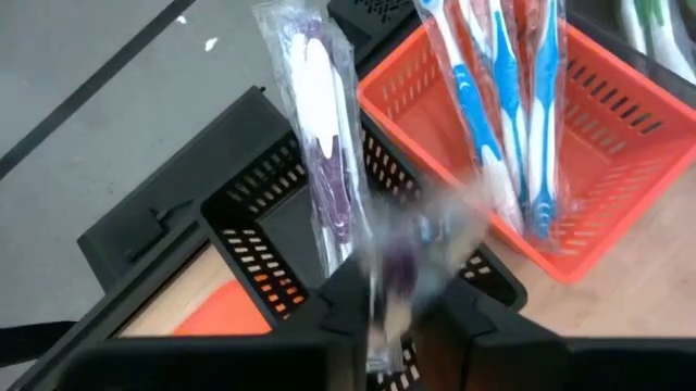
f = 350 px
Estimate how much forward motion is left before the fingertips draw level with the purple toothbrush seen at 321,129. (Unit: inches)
3.5 in
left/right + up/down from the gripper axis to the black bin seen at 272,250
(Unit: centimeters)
left 6.2 cm / down 5.6 cm
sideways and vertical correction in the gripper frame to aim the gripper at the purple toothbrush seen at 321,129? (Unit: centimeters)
left 2.6 cm / up 2.6 cm
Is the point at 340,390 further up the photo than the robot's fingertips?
no
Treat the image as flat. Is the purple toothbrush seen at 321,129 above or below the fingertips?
above
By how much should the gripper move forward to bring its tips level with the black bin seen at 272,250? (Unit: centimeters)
11.1 cm
